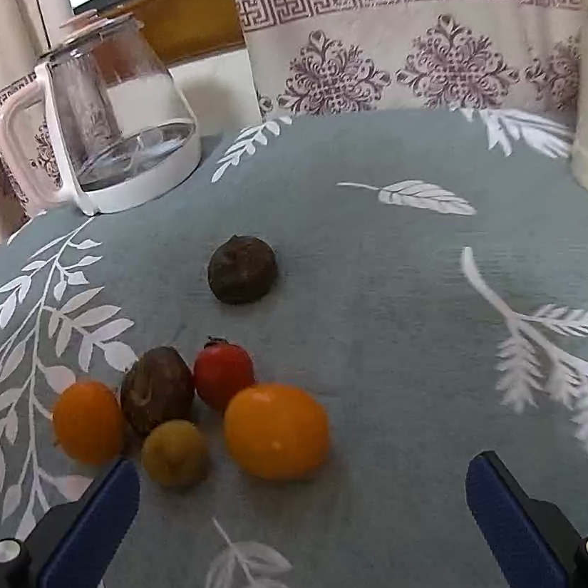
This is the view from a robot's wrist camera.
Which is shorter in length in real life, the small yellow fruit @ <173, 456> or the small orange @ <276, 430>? the small yellow fruit
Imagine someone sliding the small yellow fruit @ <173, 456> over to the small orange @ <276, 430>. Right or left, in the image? right
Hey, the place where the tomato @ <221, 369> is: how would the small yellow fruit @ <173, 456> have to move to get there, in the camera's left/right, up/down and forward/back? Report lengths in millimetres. 16 millimetres to the right, then 33 millimetres up, then 25 millimetres forward
